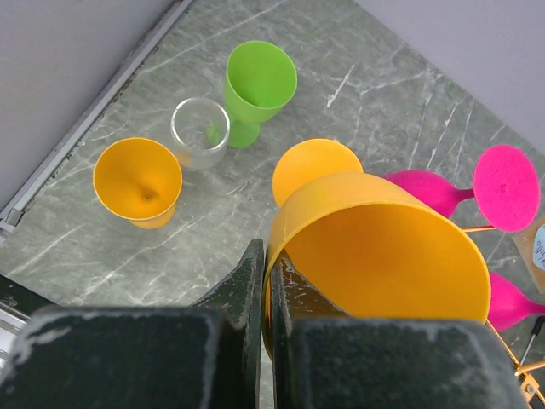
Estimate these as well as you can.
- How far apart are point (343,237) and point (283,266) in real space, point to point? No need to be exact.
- 91 mm
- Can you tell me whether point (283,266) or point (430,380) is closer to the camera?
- Point (430,380)
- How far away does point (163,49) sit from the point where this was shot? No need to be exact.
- 518 mm
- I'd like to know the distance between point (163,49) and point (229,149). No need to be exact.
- 186 mm
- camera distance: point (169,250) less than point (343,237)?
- No
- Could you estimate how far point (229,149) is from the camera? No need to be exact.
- 527 mm
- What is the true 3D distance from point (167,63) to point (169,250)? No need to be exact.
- 290 mm
